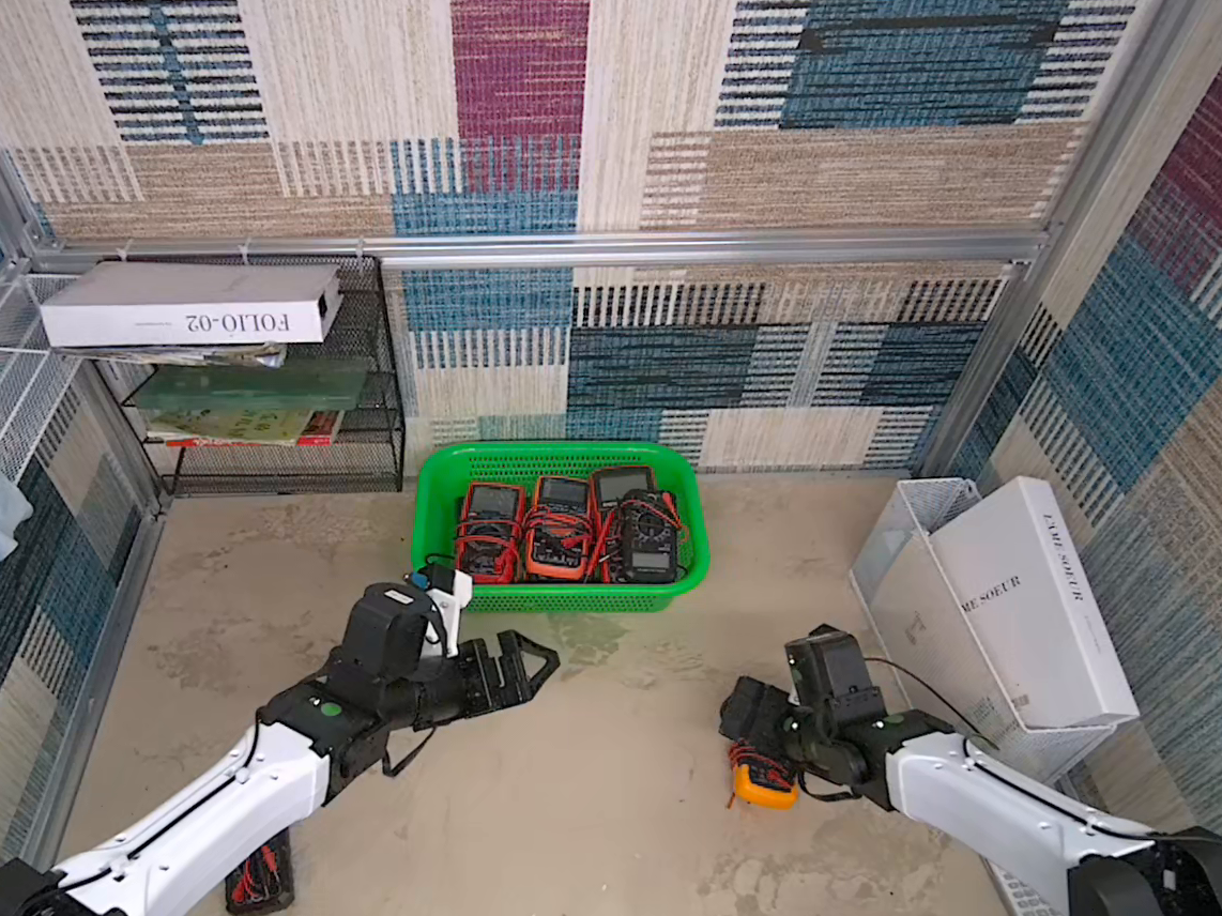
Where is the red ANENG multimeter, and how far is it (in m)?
(615, 485), 1.085 m
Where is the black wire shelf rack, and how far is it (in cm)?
(375, 444), 103.4 cm
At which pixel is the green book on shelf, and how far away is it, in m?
(210, 401), 0.964 m
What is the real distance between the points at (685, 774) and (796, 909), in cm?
17.7
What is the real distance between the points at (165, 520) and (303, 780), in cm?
78.7
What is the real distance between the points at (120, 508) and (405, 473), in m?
0.433
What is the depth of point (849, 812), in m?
0.911
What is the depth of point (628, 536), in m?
1.008
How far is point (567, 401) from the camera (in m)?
1.172
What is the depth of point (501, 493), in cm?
110.6
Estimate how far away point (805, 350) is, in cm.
110.8
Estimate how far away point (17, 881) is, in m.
0.436
